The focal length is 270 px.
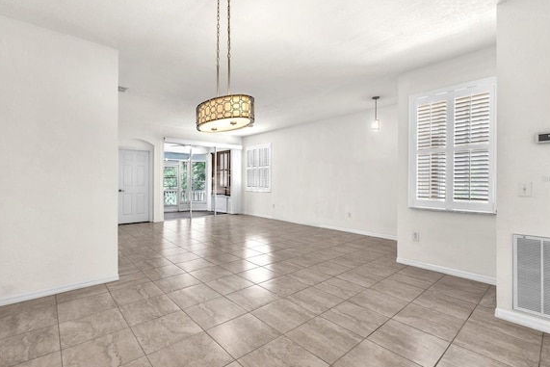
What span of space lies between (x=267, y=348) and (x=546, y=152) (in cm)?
275

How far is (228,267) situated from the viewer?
12.2 feet

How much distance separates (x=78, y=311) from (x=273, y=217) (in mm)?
6126

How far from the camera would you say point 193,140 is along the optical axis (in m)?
8.12

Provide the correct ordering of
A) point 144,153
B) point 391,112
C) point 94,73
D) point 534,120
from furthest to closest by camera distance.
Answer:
point 144,153 → point 391,112 → point 94,73 → point 534,120

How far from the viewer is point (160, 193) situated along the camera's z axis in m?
7.51

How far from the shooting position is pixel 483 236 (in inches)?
131

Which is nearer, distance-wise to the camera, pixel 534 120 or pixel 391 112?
pixel 534 120

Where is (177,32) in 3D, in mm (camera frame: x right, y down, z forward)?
(-1032, -1601, 2744)

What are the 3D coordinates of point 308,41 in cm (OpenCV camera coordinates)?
(38, -162, 300)

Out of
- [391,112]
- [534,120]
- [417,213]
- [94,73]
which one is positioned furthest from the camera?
[391,112]

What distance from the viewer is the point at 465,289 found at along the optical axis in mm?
3097

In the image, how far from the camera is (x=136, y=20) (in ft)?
8.31

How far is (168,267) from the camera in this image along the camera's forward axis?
367 cm

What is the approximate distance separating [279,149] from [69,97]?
18.8 ft

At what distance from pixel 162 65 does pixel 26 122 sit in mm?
1689

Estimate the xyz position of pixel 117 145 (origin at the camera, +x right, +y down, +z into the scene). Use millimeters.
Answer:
(-1938, -463, 3183)

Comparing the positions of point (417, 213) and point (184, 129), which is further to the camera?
point (184, 129)

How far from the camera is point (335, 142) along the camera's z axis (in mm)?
6554

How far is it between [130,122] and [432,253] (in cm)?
714

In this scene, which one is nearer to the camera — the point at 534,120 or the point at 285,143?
the point at 534,120

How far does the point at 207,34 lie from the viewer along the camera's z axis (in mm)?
2796

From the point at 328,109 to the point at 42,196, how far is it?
5082 millimetres
